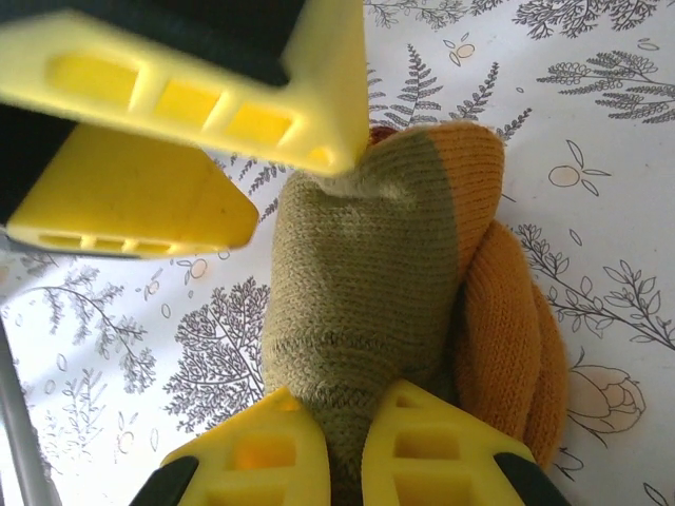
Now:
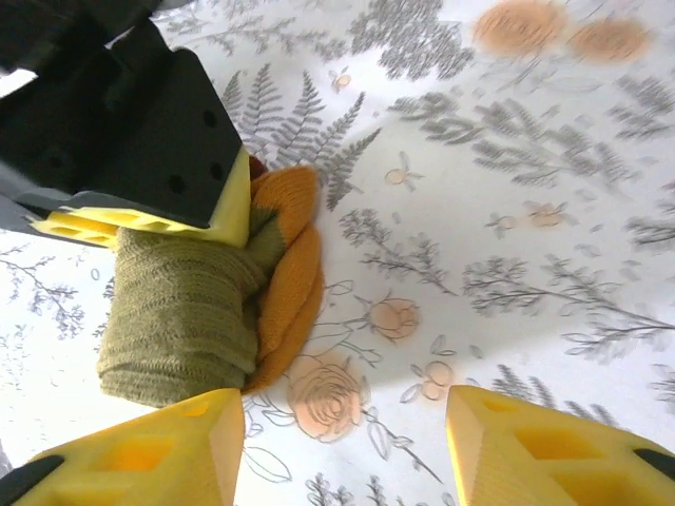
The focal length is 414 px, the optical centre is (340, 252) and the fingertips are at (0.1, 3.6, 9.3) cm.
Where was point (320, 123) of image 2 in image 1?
[438, 110]
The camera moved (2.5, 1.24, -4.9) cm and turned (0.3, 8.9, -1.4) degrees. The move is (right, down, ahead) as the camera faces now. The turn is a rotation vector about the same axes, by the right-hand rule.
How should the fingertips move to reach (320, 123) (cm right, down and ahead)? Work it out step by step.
Match in image 1: (438, 110)
Lens distortion: small
With the camera's turn undone = (438, 110) rotated by (-0.3, -8.9, 1.4) degrees = (375, 117)
Parallax in x = 375 − 320 = 55 px
Pixels from centre = 375 − 340 = 35 px
Depth = (focal length × move right − pixels from centre × move ahead) ÷ parallax = (414 × 2.5 − 35 × (-4.9)) ÷ 55 = (1035 − (-171.5)) ÷ 55 = 1206.5 ÷ 55 = 21.9 cm
Right of the camera = (x − centre x) × depth ÷ focal length = (320 − 340) × 21.9 ÷ 414 = -1.1 cm
Down from the camera = (y − centre y) × depth ÷ focal length = (123 − 252) × 21.9 ÷ 414 = -6.8 cm
From the fingertips = (right, down, depth) − fingertips = (-1.1, -6.8, 21.9) − (0.1, 3.6, 9.3) = (-1.2, -10.4, 12.6) cm
Is that point where the fingertips would close? no
